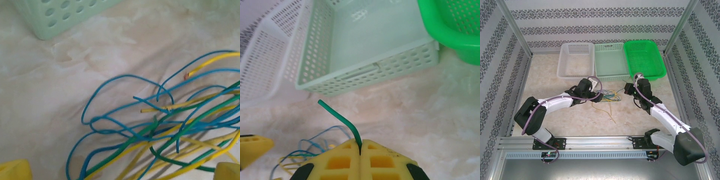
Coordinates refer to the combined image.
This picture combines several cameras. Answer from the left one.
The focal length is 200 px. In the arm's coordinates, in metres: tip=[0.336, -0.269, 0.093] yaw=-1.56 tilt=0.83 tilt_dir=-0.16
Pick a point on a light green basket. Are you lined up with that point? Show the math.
Light green basket: pixel (78, 1)
Spot straight below the gripper: (104, 171)
Offset right in the image: about -0.032 m
Offset up in the image: about 0.139 m
Image right, in the arm's axes = (cos(yaw), sin(yaw)) = (cos(-1.56), sin(-1.56)) = (0.011, -1.000)
Image up, in the arm's axes = (-sin(yaw), cos(yaw)) = (1.000, 0.011)
Move = offset right * image right + offset up * image up = -0.032 * (0.011, -1.000) + 0.139 * (1.000, 0.011) = (0.139, 0.034) m
Goal = tip + move = (0.336, -0.269) + (0.139, 0.034) = (0.475, -0.235) m
Distance to move = sqrt(0.139^2 + 0.034^2) = 0.143 m
Lined up (within 0.02 m)? 0.143 >= 0.02, so no
